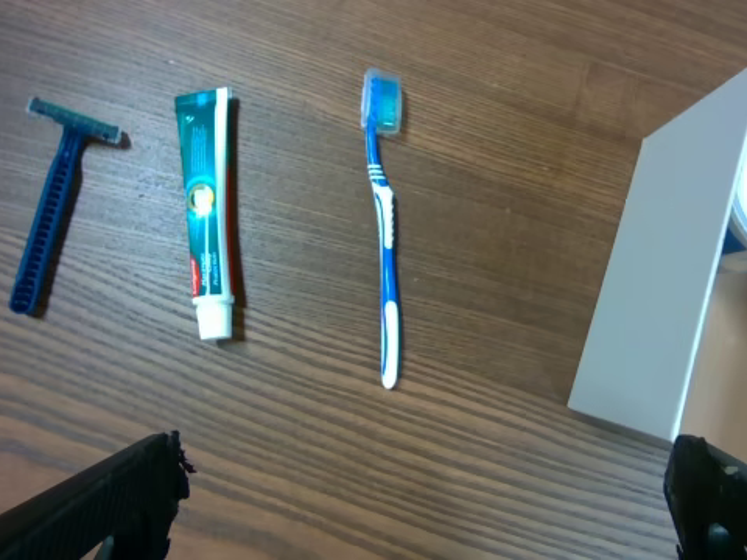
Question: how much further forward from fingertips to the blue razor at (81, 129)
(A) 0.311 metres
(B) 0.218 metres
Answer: (B) 0.218 metres

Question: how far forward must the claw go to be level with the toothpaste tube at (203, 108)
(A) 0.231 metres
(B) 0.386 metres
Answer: (A) 0.231 metres

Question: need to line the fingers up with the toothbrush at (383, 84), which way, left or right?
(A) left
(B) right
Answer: (A) left

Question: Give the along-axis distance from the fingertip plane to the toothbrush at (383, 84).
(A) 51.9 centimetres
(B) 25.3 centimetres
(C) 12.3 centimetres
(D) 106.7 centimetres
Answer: (B) 25.3 centimetres

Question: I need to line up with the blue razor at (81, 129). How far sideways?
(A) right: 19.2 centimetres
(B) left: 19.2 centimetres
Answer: (B) left: 19.2 centimetres

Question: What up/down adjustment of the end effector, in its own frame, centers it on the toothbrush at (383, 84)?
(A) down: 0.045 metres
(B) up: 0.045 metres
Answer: (B) up: 0.045 metres

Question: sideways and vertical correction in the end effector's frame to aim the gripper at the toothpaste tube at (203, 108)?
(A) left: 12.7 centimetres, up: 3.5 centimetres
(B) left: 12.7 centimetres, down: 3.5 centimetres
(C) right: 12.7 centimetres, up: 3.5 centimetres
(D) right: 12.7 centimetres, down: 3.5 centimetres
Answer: (A) left: 12.7 centimetres, up: 3.5 centimetres

